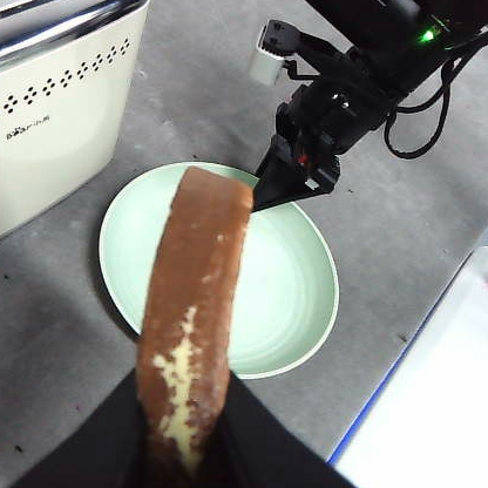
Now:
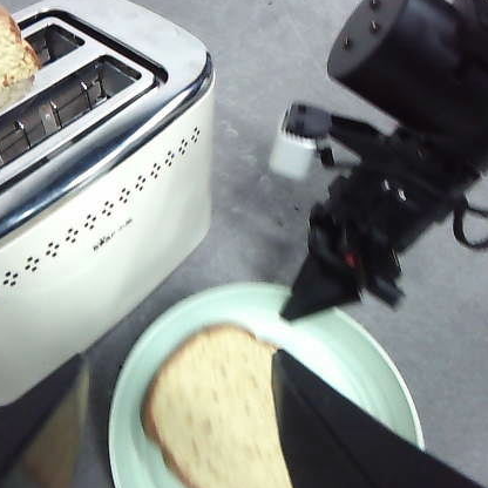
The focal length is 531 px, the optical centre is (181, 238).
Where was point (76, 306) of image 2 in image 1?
out of view
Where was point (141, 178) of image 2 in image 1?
[68, 74]
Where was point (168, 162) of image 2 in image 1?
[95, 66]
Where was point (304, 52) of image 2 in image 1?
[216, 15]
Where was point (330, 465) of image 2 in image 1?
on the gripper
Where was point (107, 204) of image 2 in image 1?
[30, 90]
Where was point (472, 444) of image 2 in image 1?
[321, 371]
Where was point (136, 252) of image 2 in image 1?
[45, 157]
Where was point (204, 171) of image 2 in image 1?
[122, 91]
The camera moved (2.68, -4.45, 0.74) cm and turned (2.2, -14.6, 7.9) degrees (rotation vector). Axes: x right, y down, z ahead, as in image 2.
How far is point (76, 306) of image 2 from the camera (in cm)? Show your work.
Match in image 1: out of view, so can't triangulate
Depth ≈ 34.8 cm
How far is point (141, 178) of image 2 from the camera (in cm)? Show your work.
Match in image 1: (68, 74)
Lens distortion: small
With the camera's turn undone = (68, 74) rotated by (-2.2, 14.6, -7.9) degrees = (186, 107)
Parallax in y = 107 - 178 = -71 px
Pixels from centre = 107 - 238 = -131 px
Depth = (focal length · move down - pixels from centre · move ahead) / parallax = (531 · (-4.45) - (-131) · 0.74) / (-71) = (-2362.95 - (-96.94)) / (-71) = -2266.01 / (-71) = 31.9 cm
